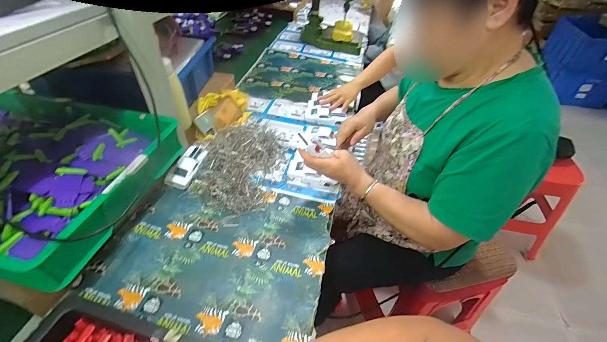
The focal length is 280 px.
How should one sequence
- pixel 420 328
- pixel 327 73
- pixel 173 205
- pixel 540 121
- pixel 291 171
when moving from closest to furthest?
1. pixel 420 328
2. pixel 540 121
3. pixel 173 205
4. pixel 291 171
5. pixel 327 73

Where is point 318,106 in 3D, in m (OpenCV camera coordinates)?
(0.048, -0.208, 0.908)

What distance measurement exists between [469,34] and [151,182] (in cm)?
62.6

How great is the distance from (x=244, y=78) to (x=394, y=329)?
39.02 inches

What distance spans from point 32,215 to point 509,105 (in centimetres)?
76.6

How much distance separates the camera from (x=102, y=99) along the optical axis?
0.784m

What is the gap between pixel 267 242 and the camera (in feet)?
1.883

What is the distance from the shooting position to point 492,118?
43.0 cm

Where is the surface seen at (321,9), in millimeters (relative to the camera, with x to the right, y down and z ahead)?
(120, -1080, 1868)

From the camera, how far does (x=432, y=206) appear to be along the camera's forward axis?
531 millimetres

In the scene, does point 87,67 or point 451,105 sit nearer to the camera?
point 451,105

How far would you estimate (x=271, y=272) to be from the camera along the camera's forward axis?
52.7 cm

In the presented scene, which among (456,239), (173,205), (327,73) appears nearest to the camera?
(456,239)

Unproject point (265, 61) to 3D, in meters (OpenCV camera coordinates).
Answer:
(-0.165, -0.467, 1.200)

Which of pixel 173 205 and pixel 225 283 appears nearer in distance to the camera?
pixel 225 283

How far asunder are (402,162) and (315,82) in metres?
0.628

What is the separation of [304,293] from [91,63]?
76.5 centimetres

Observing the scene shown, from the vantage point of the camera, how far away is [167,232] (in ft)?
1.893

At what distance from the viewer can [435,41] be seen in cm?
47.9

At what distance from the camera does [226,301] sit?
48.3 cm

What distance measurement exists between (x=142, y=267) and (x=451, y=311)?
1.239 metres

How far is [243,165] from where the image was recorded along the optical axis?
2.280 feet

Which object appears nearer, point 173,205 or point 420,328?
point 420,328
